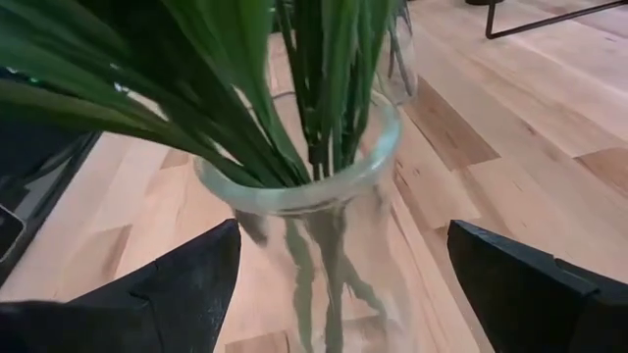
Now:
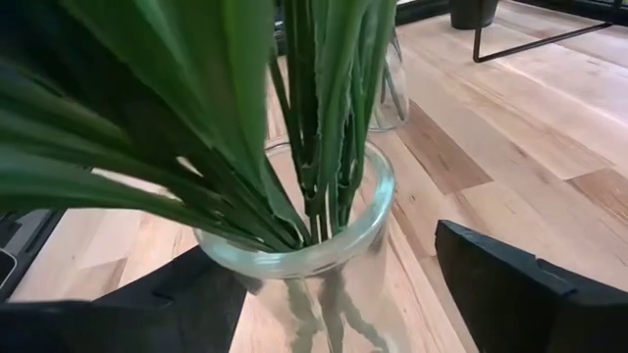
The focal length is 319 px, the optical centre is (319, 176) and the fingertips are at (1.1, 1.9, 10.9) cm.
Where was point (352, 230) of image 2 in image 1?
[354, 169]
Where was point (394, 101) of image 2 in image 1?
[403, 76]
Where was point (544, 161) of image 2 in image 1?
[553, 138]
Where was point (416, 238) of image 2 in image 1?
[419, 211]
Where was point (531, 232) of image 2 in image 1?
[538, 210]
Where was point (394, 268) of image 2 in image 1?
[396, 237]
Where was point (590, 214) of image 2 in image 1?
[599, 192]
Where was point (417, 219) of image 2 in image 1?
[421, 193]
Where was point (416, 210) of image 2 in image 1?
[420, 184]
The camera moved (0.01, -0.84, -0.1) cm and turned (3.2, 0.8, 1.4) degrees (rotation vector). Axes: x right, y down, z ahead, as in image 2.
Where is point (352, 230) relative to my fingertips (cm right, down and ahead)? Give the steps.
In image 1: (354, 169)
Lens distortion: small
With the camera's turn undone = (354, 169) rotated by (-3.2, -0.8, -1.4) degrees = (350, 186)
Parallax in y = 186 - 230 = -44 px
Pixels from centre = 186 - 176 = 10 px
Depth = (focal length · move down - pixels from centre · move ahead) / parallax = (319 · (-0.84) - 10 · (-0.1)) / (-44) = (-267.96 - (-1)) / (-44) = -266.96 / (-44) = 6.1 cm
Right of the camera = (x - centre x) · depth / focal length = (352 - 319) · 6.1 / 319 = 0.6 cm
Down from the camera = (y - centre y) · depth / focal length = (230 - 176) · 6.1 / 319 = 1.0 cm
Offset = (right, down, depth) - fingertips = (0.6, 1.0, 6.1) - (1.1, 1.9, 10.9) = (-0.5, -0.9, -4.8) cm
Between the fingers? no
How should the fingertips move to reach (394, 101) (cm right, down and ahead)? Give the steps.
In image 1: (403, 76)
Lens distortion: small
With the camera's turn undone = (403, 76) rotated by (-3.2, -0.8, -1.4) degrees = (395, 94)
Parallax in y = 94 - 101 = -7 px, too small to triangulate
Estimated depth ≈ 33.4 cm
Right of the camera = (x - centre x) · depth / focal length = (394 - 319) · 33.4 / 319 = 7.9 cm
Down from the camera = (y - centre y) · depth / focal length = (101 - 176) · 33.4 / 319 = -7.9 cm
Offset = (right, down, depth) - fingertips = (7.9, -7.9, 33.4) - (1.1, 1.9, 10.9) = (6.8, -9.8, 22.5) cm
Between the fingers? no
